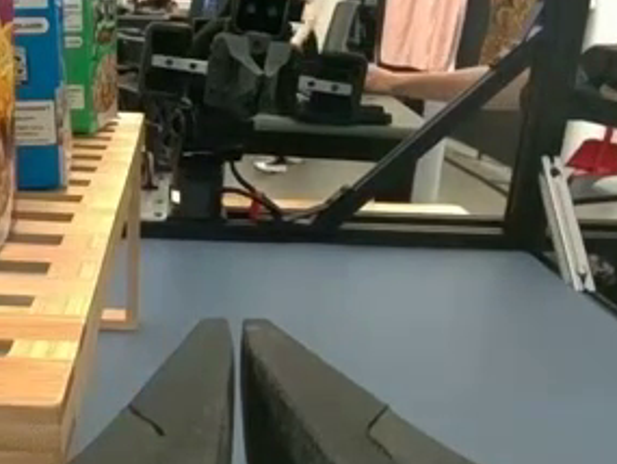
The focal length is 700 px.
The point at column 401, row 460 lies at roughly 66mm from the camera.
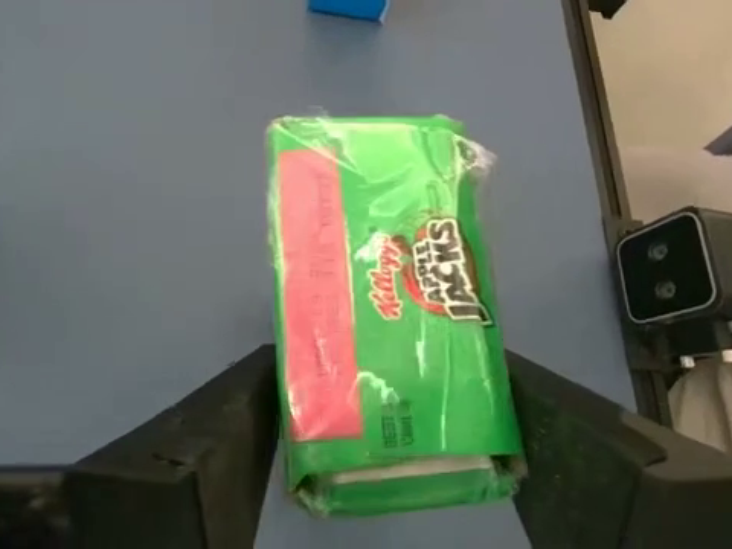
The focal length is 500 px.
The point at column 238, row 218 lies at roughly 219mm from the camera.
